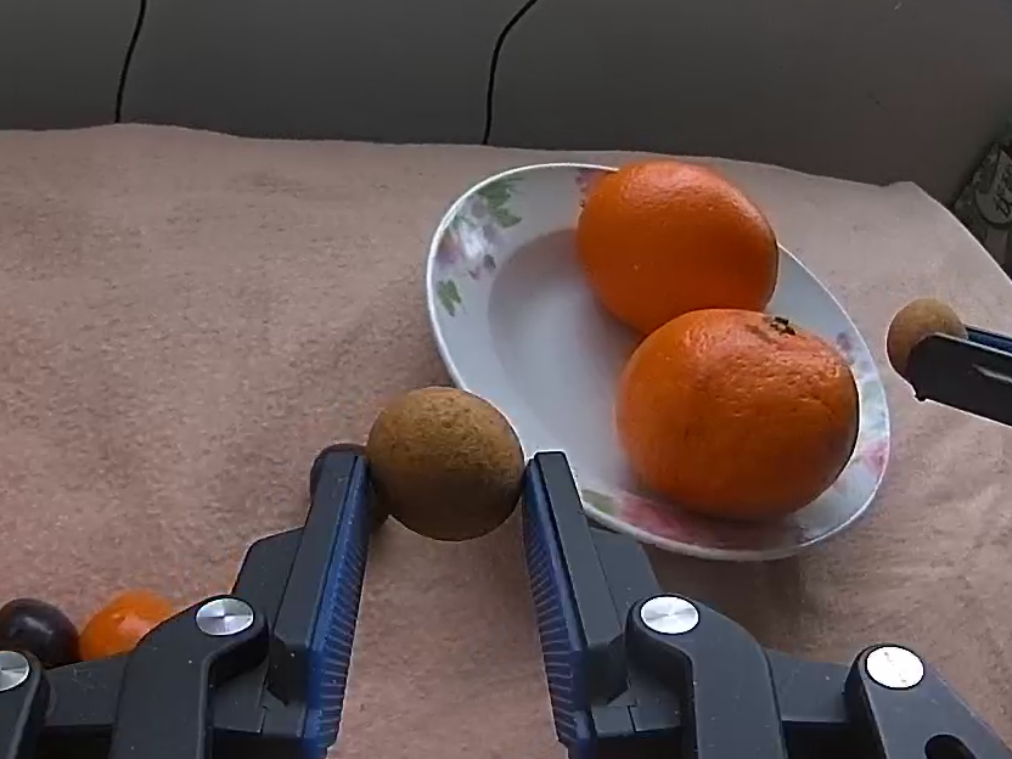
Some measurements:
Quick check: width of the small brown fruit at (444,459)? 2.3 cm
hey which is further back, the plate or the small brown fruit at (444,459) the plate
